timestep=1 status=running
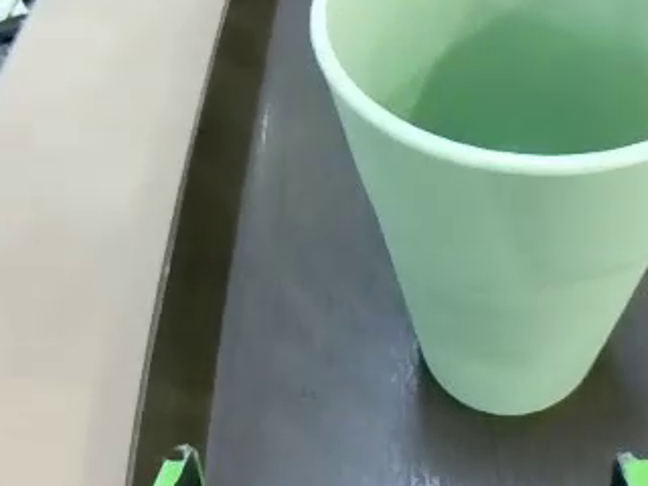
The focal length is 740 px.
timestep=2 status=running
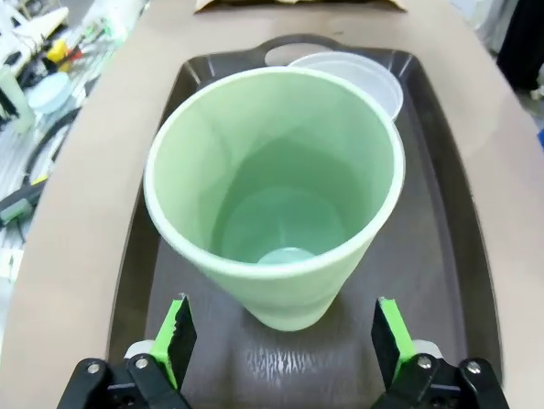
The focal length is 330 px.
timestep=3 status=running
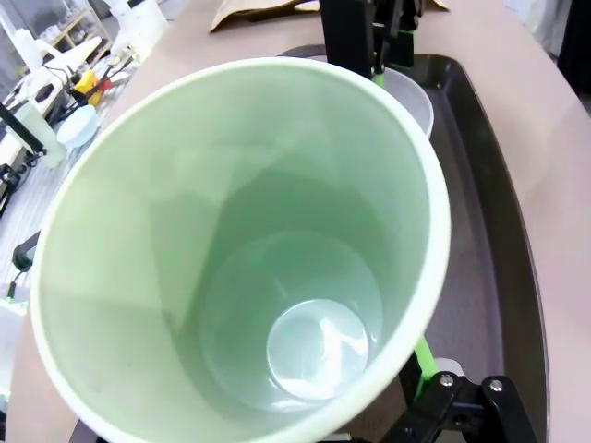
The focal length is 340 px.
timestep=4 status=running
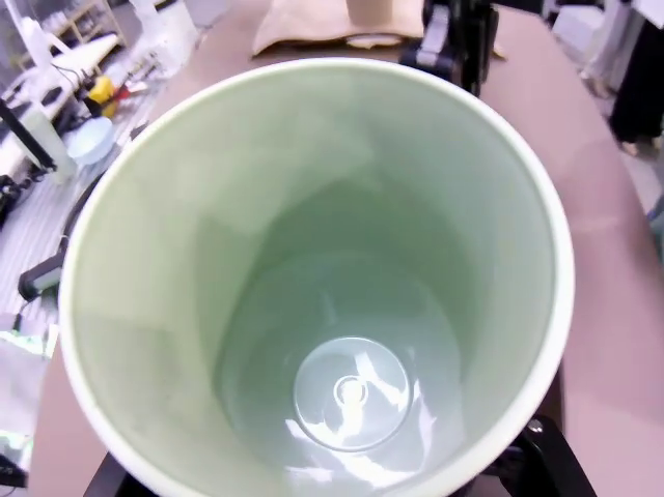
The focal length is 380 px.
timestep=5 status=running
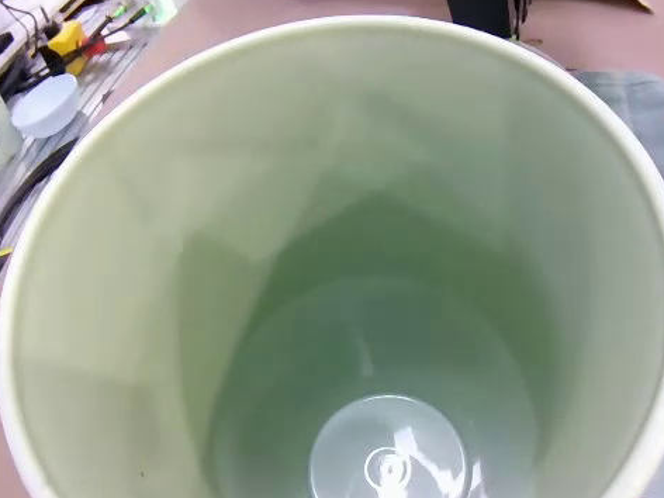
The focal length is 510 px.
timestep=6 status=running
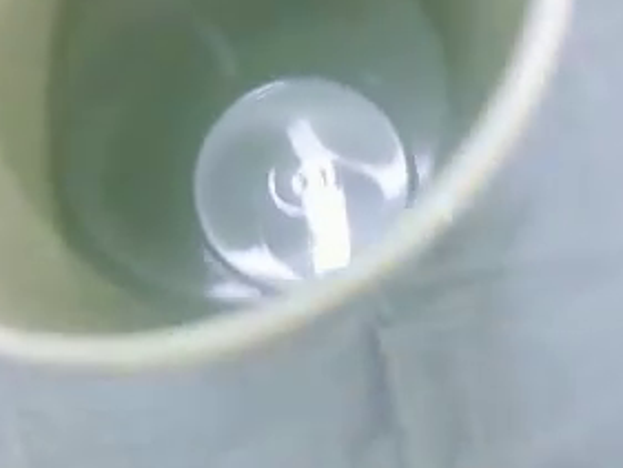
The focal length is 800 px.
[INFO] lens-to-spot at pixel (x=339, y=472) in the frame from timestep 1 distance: 251 mm.
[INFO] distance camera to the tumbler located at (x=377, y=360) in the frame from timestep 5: 165 mm.
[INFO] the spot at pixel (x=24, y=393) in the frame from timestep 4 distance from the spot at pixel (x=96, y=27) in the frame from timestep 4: 3308 mm.
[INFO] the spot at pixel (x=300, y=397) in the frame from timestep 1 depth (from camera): 269 mm.
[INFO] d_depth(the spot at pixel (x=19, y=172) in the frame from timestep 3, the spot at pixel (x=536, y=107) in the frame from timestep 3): 313 mm.
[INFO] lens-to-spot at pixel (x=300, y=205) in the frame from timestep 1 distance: 315 mm.
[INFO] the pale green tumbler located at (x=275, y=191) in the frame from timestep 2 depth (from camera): 191 mm.
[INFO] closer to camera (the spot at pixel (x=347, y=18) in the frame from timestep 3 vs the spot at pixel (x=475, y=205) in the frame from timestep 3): The spot at pixel (x=347, y=18) in the frame from timestep 3.
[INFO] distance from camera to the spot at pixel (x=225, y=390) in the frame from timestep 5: 141 mm.
